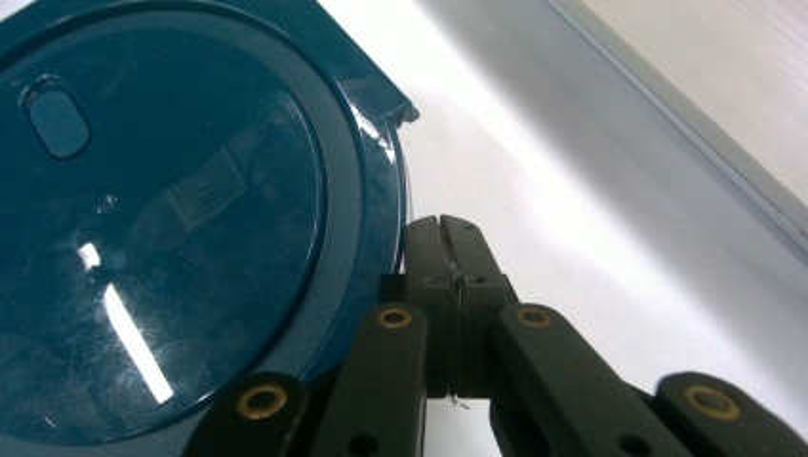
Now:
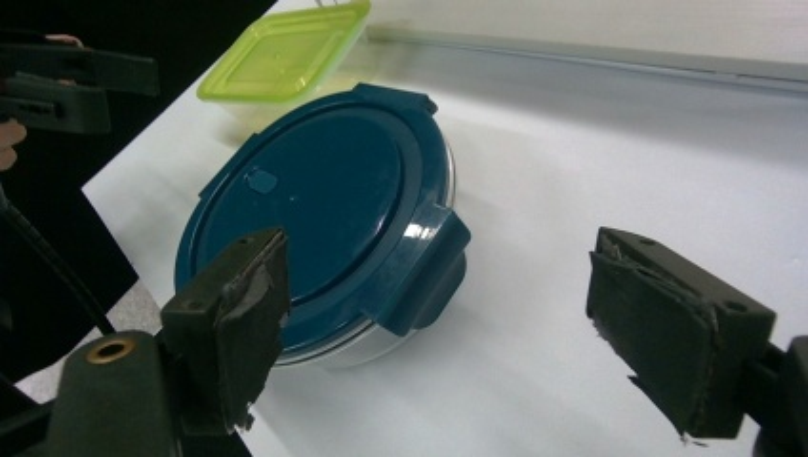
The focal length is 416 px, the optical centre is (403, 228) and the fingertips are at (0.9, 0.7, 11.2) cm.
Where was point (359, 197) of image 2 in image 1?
[221, 274]
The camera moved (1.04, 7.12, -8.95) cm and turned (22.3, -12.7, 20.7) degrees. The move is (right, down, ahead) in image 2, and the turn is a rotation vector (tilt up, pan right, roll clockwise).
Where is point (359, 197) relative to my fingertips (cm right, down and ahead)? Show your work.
In image 1: (221, 274)
Lens distortion: small
Corrected for the turn = (221, 274) rotated by (-22.3, 12.7, -20.7) degrees = (363, 496)
Shift in y = 496 - 197 = 299 px
Pixels from centre = 496 - 228 = 268 px
Depth = (focal length × move down - pixels from centre × move ahead) / shift = (416 × 7.12 - 268 × (-8.95)) / 299 = (2961.92 - (-2398.6)) / 299 = 5360.52 / 299 = 17.9 cm
Right of the camera = (x - centre x) × depth / focal length = (359 - 403) × 17.9 / 416 = -1.9 cm
Down from the camera = (y - centre y) × depth / focal length = (197 - 228) × 17.9 / 416 = -1.3 cm
From the fingertips = (right, down, depth) - fingertips = (-1.9, -1.3, 17.9) - (0.9, 0.7, 11.2) = (-2.8, -2.0, 6.7) cm
If I closed now, would that point be between the fingertips? no
